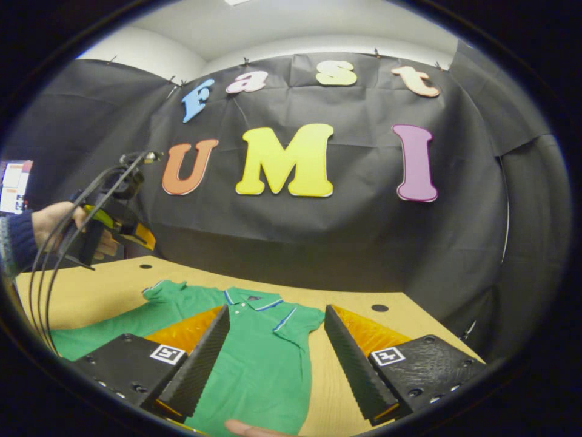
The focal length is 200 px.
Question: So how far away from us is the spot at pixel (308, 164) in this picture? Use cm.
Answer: 63.6 cm

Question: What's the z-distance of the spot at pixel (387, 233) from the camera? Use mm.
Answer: 564 mm

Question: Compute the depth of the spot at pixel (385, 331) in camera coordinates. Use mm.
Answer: 91 mm

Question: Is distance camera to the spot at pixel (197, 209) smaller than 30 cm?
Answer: no

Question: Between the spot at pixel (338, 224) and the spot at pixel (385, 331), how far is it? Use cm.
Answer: 51.1 cm

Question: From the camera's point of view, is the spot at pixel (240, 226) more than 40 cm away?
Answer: yes

